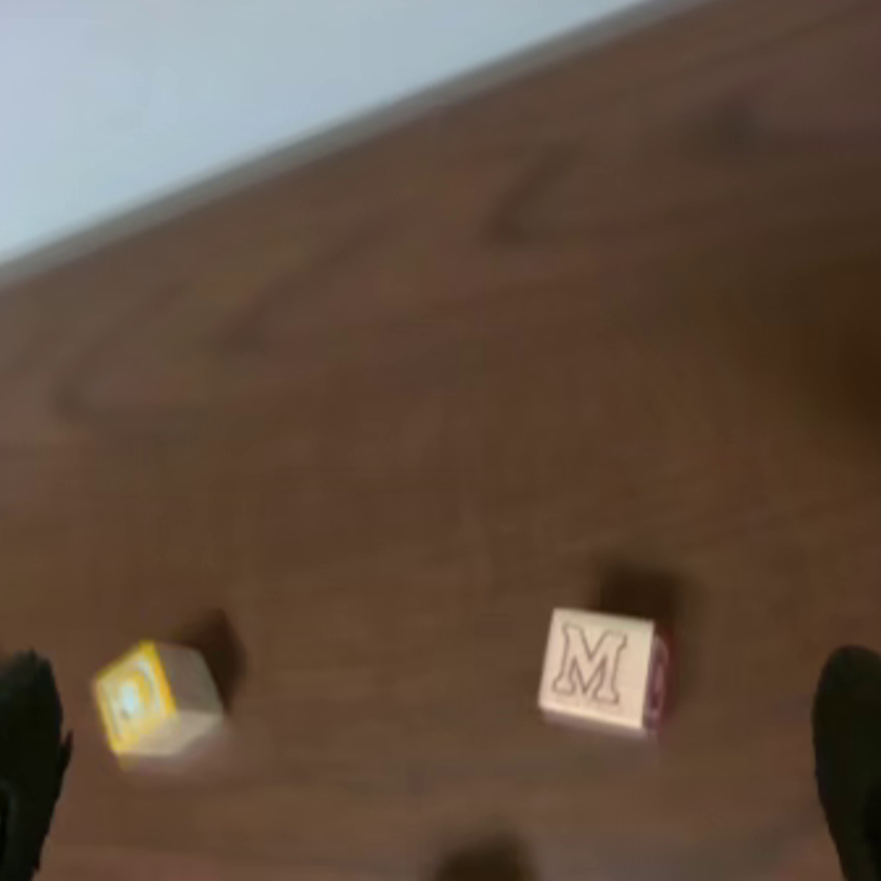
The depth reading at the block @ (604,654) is 24.4 centimeters.
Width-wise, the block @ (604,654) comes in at 3.4 centimeters.
